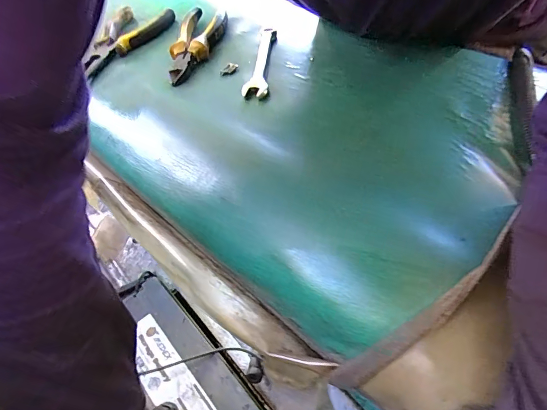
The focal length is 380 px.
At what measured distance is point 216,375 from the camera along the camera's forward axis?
49.2 centimetres

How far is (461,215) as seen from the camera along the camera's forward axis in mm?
266

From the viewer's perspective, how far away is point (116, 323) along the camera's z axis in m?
0.307

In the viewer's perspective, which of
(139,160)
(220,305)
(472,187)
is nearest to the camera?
(472,187)

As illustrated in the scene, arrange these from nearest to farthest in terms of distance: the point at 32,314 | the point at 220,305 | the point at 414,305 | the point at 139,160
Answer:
the point at 414,305 → the point at 32,314 → the point at 220,305 → the point at 139,160

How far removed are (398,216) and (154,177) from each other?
22.1cm

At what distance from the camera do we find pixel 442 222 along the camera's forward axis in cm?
26.5

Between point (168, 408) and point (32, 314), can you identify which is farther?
point (168, 408)

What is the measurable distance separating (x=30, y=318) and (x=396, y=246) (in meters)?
0.235

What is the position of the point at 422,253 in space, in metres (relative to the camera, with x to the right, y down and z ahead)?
(0.100, 0.033, 0.248)

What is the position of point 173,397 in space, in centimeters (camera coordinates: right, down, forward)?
(-12.1, 23.7, 48.1)

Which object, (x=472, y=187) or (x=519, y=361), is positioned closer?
(x=519, y=361)

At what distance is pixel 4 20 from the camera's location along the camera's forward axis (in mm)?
188

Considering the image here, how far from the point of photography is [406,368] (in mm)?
226

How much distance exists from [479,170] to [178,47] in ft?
1.177

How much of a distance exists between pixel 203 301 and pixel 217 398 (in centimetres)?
20.8

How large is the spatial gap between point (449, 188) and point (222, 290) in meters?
0.206

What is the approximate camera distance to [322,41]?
0.434m

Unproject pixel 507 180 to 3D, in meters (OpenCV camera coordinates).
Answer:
(0.183, -0.019, 0.280)

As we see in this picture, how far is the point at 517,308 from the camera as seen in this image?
0.202m

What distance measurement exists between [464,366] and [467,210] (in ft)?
0.366

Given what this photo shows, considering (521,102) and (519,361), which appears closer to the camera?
(519,361)

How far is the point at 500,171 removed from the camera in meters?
0.285
